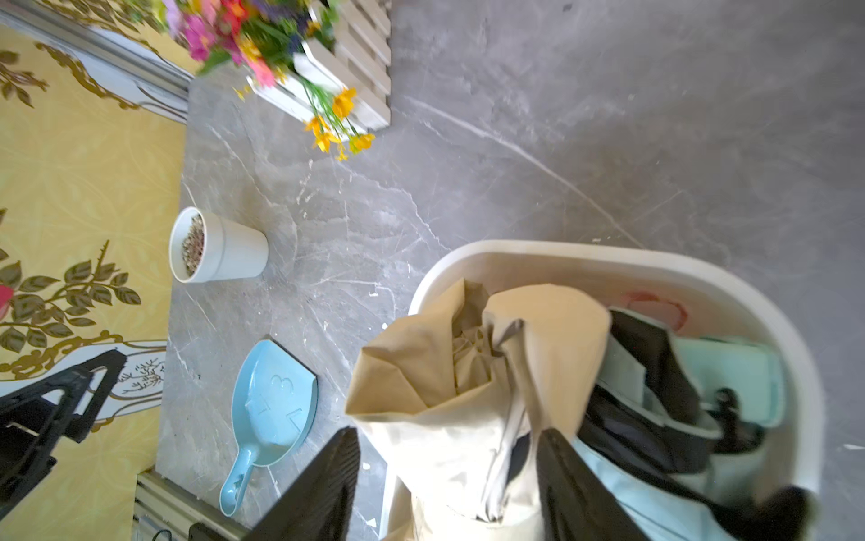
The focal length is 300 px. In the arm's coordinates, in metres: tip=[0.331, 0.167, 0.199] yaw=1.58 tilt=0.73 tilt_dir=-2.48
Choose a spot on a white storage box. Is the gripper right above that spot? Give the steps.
White storage box: at (716, 297)
Going straight down, the gripper lands at: (453, 436)
Offset right in the picture: about 0.085 m
Offset up in the picture: about 0.044 m
Picture right, in the arm's axes = (cos(yaw), sin(yaw)) = (cos(1.58), sin(1.58)) = (-0.009, 1.000)
Picture up, in the arm's axes = (-sin(yaw), cos(yaw)) = (-1.000, -0.009)
Move = offset right * picture right + offset up * picture up = 0.085 * (-0.009, 1.000) + 0.044 * (-1.000, -0.009) = (-0.045, 0.085) m
New position = tip + move = (0.331, 0.167) + (-0.045, 0.085) = (0.286, 0.252) m
Distance to move = sqrt((-0.045)^2 + 0.085^2) = 0.096 m
Lined up (within 0.02 m)? 0.096 >= 0.02, so no
